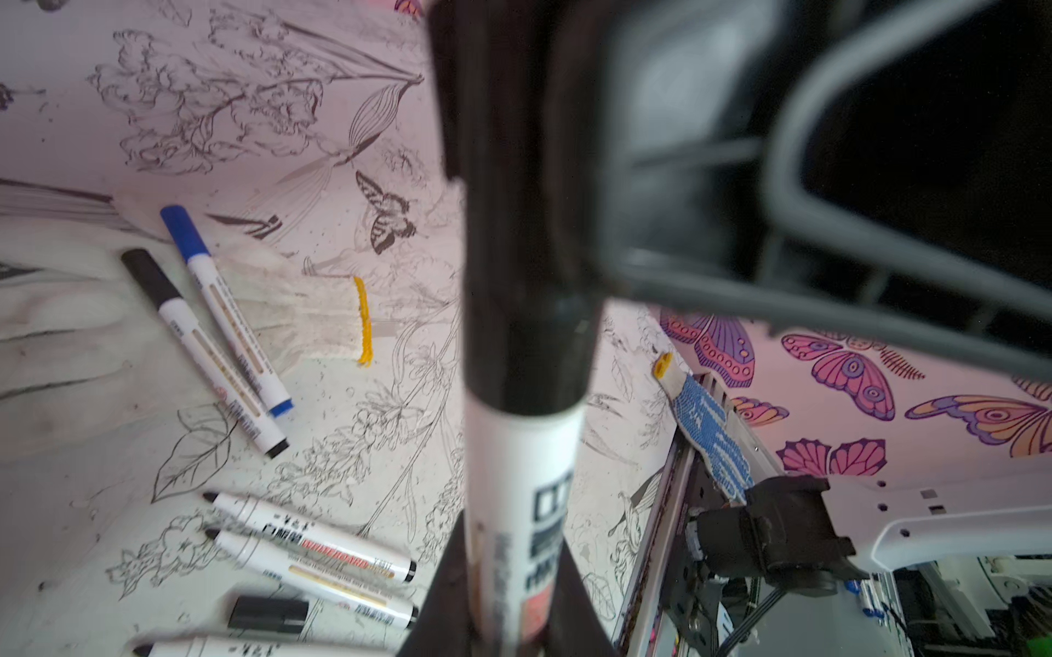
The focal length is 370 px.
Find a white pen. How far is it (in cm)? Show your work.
Pixel: (257, 514)
Edge pixels: (203, 495), (415, 572)
Apparent size = √((415 - 203)² + (572 - 495)²) = 226 px
Physical size ≈ 12.6 cm
Distance from the camera = focal length × physical size / apparent size = 370 × 12.6 / 226 = 20.6 cm
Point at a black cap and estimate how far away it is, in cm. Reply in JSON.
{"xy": [137, 258], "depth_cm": 21.0}
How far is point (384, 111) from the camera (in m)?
0.430
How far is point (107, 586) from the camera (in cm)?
16.8
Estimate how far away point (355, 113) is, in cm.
39.8
